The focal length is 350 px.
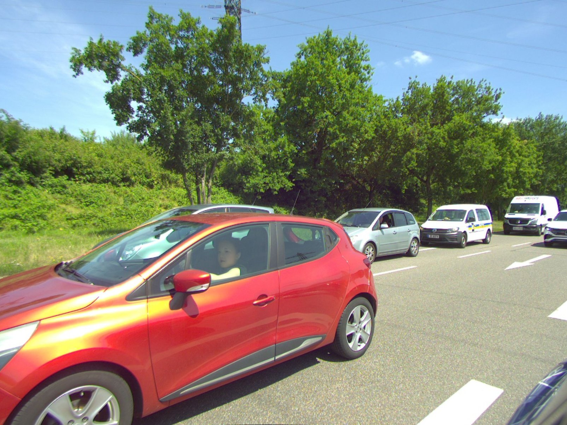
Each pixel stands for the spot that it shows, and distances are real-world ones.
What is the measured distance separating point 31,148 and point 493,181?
3749 cm

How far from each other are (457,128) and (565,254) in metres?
12.4

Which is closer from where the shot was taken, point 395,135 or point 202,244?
point 202,244

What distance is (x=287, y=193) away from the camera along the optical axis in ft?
98.2

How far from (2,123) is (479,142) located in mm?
25834

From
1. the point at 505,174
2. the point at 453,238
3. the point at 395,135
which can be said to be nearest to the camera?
the point at 453,238

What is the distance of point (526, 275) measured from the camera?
8.47 m

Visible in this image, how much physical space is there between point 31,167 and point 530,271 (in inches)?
821

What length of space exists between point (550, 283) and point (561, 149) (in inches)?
1858

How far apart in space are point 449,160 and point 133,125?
22591 millimetres

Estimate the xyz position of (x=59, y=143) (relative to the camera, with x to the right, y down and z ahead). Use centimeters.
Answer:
(-1323, -391, 2012)

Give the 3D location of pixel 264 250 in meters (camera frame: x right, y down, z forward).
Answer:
(-0.25, 0.45, 4.39)

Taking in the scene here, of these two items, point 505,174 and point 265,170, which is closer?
point 265,170

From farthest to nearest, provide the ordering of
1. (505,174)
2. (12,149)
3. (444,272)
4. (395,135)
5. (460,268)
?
(505,174) > (395,135) > (12,149) > (460,268) > (444,272)

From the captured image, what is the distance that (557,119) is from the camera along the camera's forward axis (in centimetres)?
4597

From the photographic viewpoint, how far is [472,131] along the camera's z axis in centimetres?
2409

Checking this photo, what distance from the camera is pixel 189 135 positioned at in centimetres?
1179

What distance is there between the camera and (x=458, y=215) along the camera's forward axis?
723 inches

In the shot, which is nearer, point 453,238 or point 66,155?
point 453,238

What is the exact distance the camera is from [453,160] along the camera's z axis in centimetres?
2586

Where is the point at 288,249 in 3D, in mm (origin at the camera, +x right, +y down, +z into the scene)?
(49, 408, 4060)

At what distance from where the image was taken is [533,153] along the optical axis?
3982 cm

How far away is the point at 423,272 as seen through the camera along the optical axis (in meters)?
8.64
